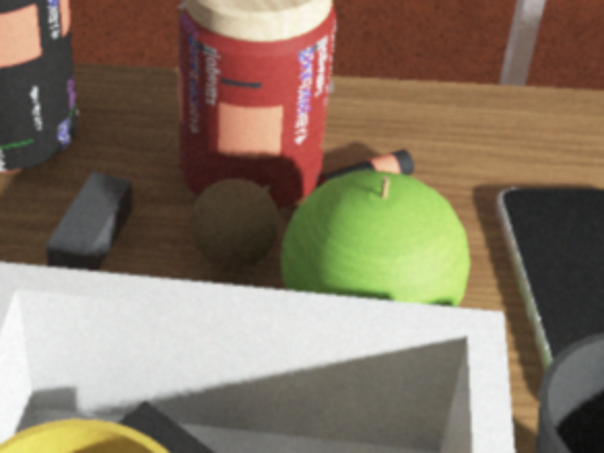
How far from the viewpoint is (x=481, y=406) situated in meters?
0.42

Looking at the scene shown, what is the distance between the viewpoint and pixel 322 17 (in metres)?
0.54

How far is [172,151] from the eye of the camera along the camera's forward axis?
632 millimetres

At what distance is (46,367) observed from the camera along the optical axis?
1.558ft

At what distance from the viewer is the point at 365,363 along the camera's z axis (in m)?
0.46

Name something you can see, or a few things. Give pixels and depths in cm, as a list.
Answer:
- ball (233, 223): 53.9 cm
